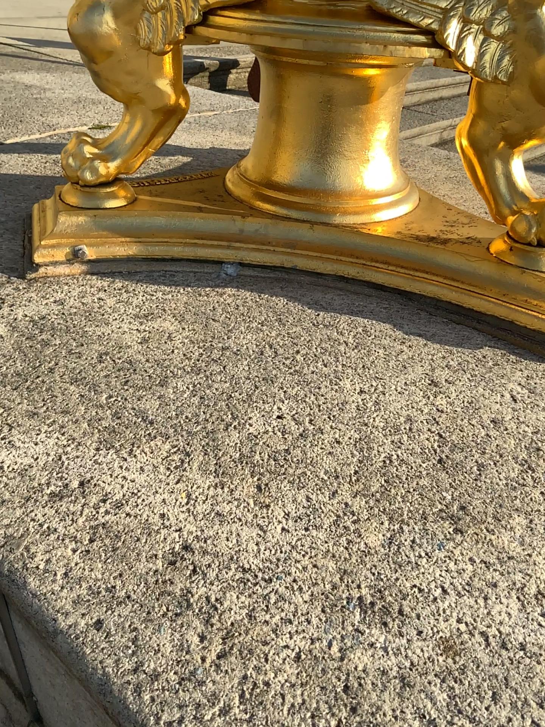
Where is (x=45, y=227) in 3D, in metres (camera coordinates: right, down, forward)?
(-0.32, -0.18, 0.86)

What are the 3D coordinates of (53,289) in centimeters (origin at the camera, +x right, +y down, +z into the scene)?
(-29, -9, 81)

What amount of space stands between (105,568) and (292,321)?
41 cm

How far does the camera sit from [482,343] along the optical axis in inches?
30.1

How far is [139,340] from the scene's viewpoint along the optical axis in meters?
0.72

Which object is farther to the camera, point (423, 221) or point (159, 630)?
point (423, 221)

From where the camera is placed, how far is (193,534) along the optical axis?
1.61ft

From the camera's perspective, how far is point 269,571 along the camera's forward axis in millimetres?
468

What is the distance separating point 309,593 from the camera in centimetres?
45

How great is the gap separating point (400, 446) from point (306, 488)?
11 cm

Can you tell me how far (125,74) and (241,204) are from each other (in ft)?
0.78

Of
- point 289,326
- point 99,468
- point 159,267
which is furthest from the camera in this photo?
point 159,267

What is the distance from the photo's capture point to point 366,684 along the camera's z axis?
0.40 metres

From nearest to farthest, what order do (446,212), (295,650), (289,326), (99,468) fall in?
(295,650) → (99,468) → (289,326) → (446,212)

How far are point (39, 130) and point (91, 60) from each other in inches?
28.7

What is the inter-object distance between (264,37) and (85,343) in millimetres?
408

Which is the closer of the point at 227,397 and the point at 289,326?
the point at 227,397

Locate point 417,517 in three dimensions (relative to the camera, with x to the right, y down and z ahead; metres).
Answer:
(0.13, 0.14, 0.52)

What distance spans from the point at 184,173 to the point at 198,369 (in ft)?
1.96

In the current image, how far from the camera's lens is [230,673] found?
1.33 feet

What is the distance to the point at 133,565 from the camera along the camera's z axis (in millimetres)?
465

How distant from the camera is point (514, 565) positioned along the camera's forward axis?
49 cm

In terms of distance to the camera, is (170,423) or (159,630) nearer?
(159,630)
